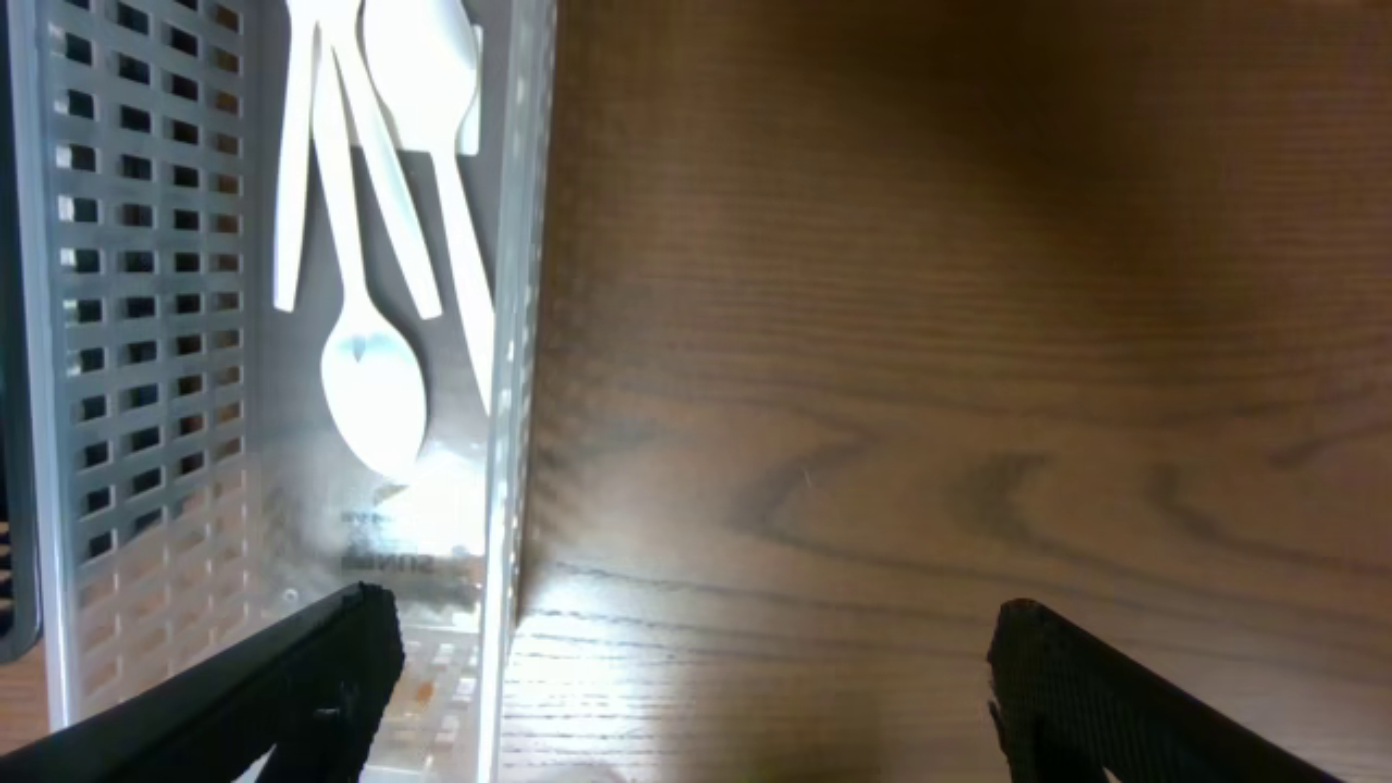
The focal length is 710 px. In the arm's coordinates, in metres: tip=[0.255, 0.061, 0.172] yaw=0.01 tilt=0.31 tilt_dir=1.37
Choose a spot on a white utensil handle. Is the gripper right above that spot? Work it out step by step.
White utensil handle: pixel (466, 259)
Going straight down, the gripper lands at: (660, 415)
Error right in the picture ≈ -0.071 m
Error up in the picture ≈ 0.060 m
Picture right, in the arm's axes = (cos(yaw), sin(yaw)) = (cos(0.01), sin(0.01)) = (1.000, 0.010)
Picture up, in the arm's axes = (-sin(yaw), cos(yaw)) = (-0.010, 1.000)
Move = error right * picture right + error up * picture up = -0.071 * (1.000, 0.010) + 0.060 * (-0.010, 1.000) = (-0.072, 0.059) m
Goal = tip + move = (0.255, 0.061) + (-0.072, 0.059) = (0.183, 0.120) m
Length of the move = sqrt((-0.072)^2 + 0.059^2) = 0.093 m
Lined up (within 0.02 m)? 0.093 >= 0.02, so no
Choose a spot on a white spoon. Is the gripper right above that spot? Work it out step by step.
White spoon: pixel (418, 33)
Going straight down, the gripper lands at: (660, 415)
Error right in the picture ≈ -0.085 m
Error up in the picture ≈ 0.137 m
Picture right, in the arm's axes = (cos(yaw), sin(yaw)) = (cos(0.01), sin(0.01)) = (1.000, 0.010)
Picture up, in the arm's axes = (-sin(yaw), cos(yaw)) = (-0.010, 1.000)
Move = error right * picture right + error up * picture up = -0.085 * (1.000, 0.010) + 0.137 * (-0.010, 1.000) = (-0.086, 0.136) m
Goal = tip + move = (0.255, 0.061) + (-0.086, 0.136) = (0.169, 0.197) m
Length of the move = sqrt((-0.086)^2 + 0.136^2) = 0.161 m
Lined up (within 0.02 m)? 0.161 >= 0.02, so no
